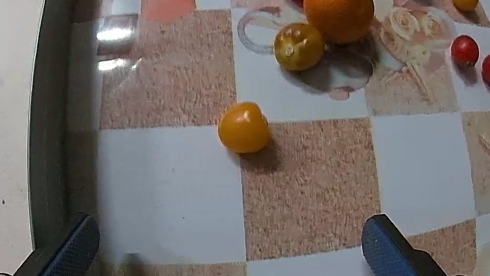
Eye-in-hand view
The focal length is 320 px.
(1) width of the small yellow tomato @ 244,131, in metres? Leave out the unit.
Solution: 0.021
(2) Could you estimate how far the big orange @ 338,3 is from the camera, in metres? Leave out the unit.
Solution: 0.132
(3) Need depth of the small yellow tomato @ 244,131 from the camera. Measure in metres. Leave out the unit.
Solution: 0.129
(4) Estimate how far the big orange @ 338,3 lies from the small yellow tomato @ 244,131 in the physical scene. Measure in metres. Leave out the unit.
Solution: 0.073
